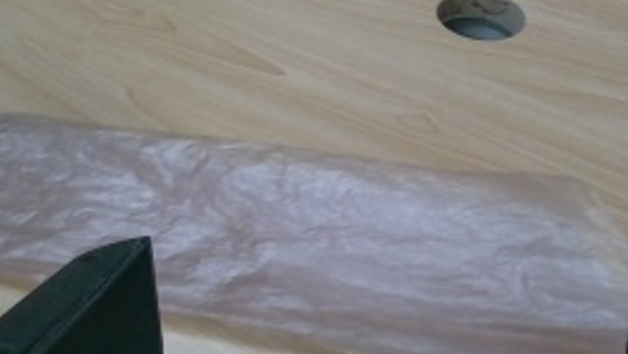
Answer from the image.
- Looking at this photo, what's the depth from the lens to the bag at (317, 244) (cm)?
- roughly 21.0 cm
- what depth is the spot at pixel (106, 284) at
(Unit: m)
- roughly 0.079 m
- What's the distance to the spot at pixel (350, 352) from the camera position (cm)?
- roughly 17.9 cm
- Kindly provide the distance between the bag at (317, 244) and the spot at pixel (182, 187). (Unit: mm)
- roughly 65 mm
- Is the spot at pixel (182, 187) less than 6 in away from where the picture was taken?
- no
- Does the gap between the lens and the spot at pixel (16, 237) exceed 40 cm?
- no
